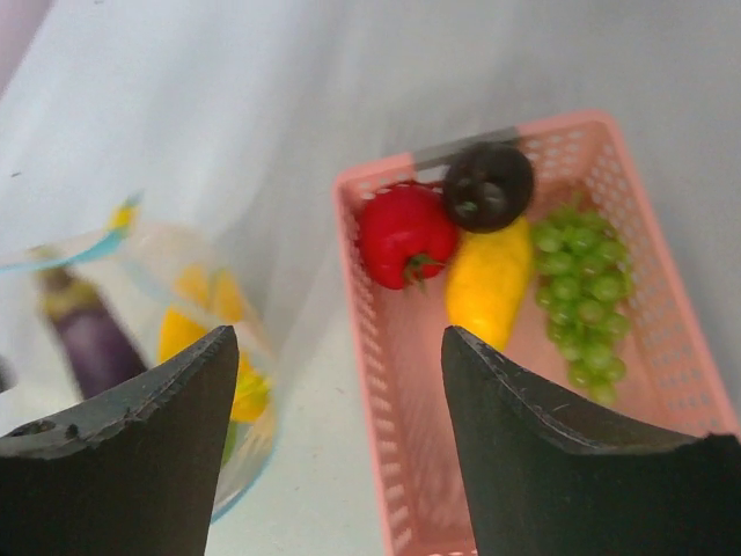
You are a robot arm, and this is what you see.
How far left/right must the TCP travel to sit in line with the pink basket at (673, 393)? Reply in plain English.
22.1 centimeters to the right or so.
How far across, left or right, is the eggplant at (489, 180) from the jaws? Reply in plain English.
10.0 centimeters to the right, roughly.
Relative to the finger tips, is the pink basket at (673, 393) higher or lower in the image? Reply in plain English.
In the image, the pink basket at (673, 393) appears lower than the finger tips.
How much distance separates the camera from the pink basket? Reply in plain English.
Maybe 32.8 centimeters.
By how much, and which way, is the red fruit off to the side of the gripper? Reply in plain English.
5.2 centimeters to the right, approximately.
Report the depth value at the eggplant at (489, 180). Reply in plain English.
Somewhere near 33.6 centimeters.
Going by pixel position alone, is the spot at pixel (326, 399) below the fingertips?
Yes.
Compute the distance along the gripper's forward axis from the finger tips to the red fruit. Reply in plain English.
Looks like 18.1 centimeters.
